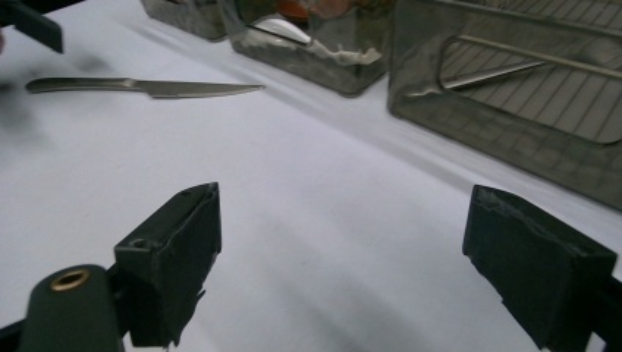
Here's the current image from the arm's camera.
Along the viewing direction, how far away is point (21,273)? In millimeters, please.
165 millimeters

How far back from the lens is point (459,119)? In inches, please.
6.9 inches

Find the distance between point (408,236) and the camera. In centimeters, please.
15.2 centimeters

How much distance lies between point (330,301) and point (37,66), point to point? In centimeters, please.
39.3 centimeters

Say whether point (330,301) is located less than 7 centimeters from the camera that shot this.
No

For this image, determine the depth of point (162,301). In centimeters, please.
6.3 centimeters

